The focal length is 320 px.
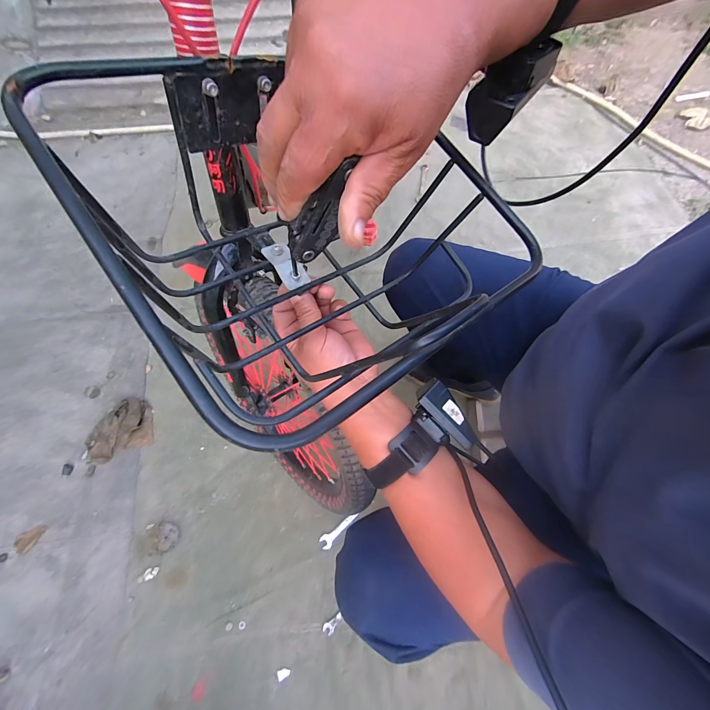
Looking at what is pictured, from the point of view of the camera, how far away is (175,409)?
84.0cm

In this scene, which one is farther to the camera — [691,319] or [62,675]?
[62,675]

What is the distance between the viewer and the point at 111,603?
66.1 cm

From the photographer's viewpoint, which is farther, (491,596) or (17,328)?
(17,328)

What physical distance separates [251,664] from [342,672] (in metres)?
0.18

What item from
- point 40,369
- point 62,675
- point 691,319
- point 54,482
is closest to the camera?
point 691,319

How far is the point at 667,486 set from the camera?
15.9 centimetres

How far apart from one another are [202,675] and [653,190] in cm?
183.8

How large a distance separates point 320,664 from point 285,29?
1210mm

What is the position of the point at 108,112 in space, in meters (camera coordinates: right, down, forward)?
(-0.981, -0.964, 1.270)

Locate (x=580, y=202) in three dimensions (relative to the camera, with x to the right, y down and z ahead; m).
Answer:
(0.752, -0.509, 1.066)

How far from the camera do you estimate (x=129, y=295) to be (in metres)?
0.14

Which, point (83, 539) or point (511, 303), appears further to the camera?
point (83, 539)

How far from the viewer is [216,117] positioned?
241 mm

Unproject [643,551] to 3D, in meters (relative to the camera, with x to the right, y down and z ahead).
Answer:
(0.148, 0.101, 0.163)

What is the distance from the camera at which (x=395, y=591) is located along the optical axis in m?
0.32

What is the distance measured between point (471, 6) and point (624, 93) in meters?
1.72

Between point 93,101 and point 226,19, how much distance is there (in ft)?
4.41

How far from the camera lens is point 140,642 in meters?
0.62

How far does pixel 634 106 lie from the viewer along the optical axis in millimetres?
1276

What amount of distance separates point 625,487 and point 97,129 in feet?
5.99

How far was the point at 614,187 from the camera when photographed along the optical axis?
1.10 meters

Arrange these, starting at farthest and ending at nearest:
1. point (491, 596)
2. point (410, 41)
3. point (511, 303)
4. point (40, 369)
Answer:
1. point (40, 369)
2. point (511, 303)
3. point (491, 596)
4. point (410, 41)
